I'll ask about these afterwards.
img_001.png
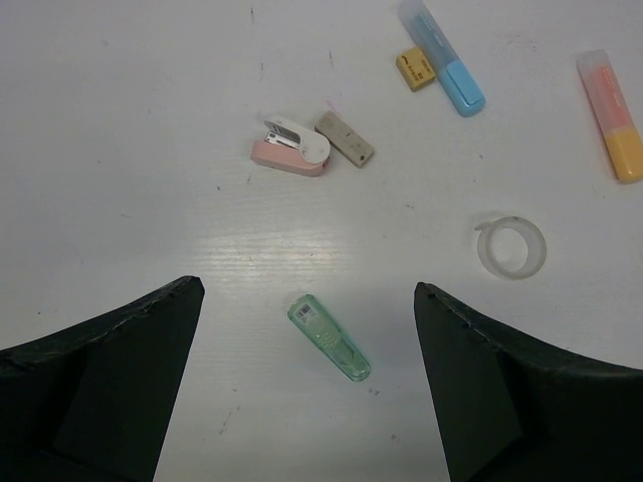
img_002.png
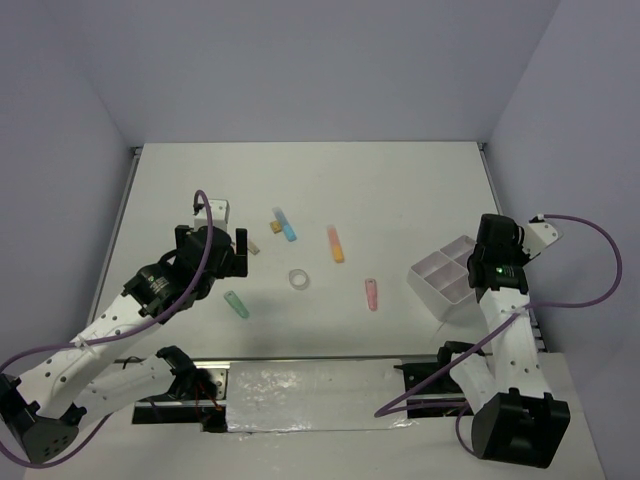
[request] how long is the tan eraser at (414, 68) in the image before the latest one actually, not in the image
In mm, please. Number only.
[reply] 35
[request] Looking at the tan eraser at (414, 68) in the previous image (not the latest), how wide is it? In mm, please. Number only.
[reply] 24
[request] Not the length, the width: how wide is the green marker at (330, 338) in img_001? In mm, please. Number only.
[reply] 25
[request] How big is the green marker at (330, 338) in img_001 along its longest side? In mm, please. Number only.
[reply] 86
